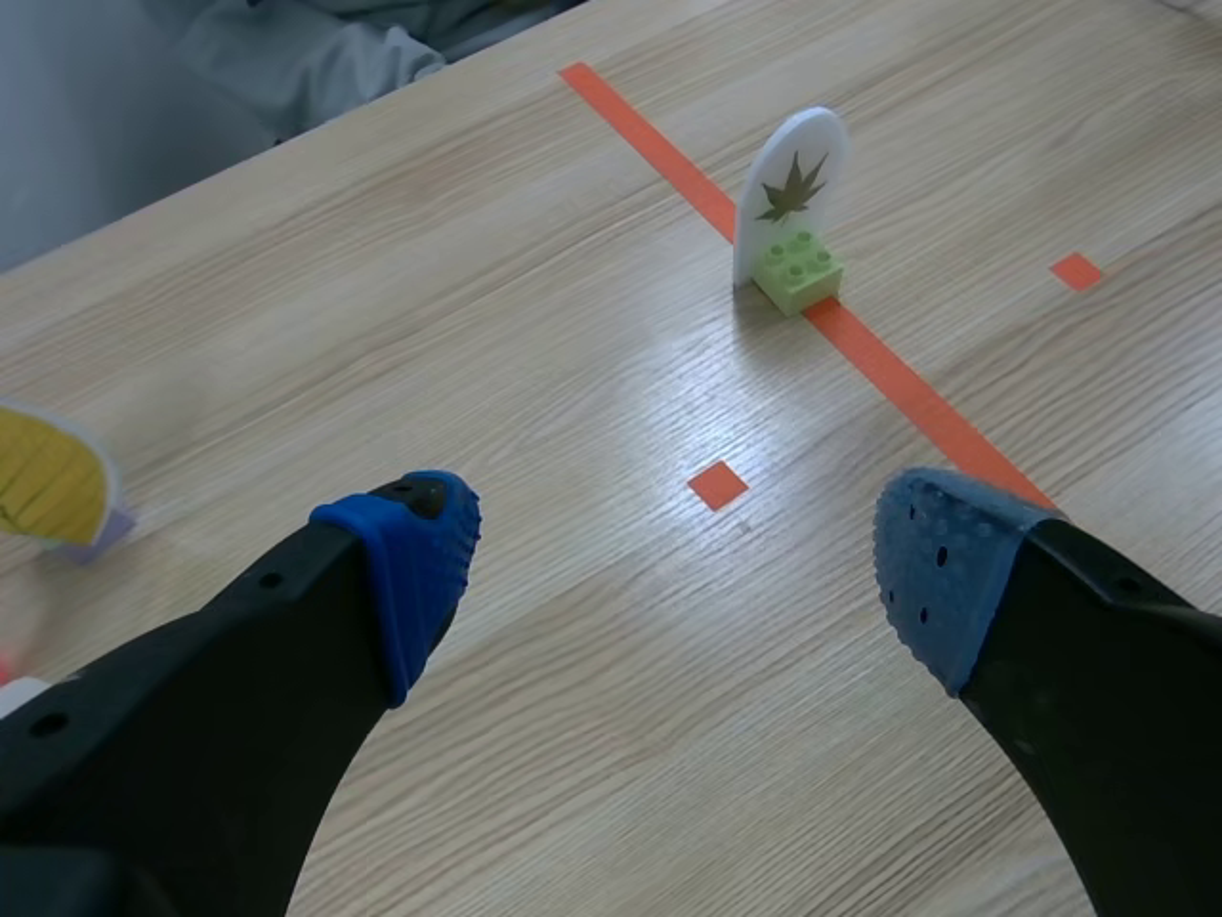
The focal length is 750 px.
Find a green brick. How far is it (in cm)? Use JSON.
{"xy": [795, 272], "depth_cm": 36.8}
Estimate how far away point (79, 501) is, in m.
0.336
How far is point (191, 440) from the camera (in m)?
0.393
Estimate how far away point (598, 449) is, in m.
0.358
